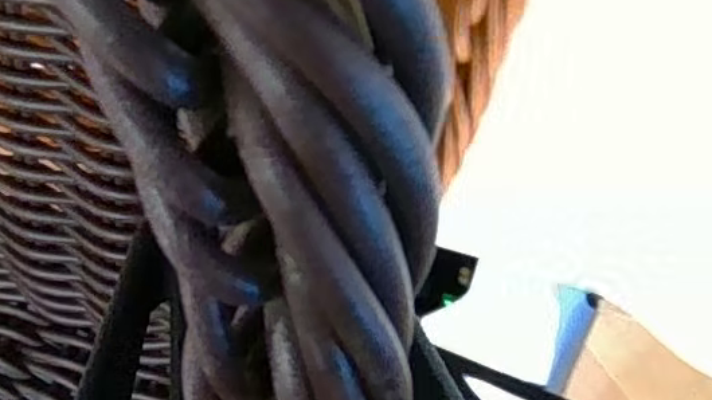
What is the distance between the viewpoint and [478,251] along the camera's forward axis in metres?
0.40

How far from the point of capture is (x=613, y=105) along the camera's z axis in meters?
0.35

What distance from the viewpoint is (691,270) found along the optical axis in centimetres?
37.9

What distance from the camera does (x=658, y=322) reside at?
39.6 centimetres

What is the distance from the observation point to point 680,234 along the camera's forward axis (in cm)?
37.3

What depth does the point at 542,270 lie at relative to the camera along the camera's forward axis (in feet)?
1.29

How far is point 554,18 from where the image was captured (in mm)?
337

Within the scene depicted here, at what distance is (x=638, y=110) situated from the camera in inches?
13.74

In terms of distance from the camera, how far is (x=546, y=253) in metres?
0.39
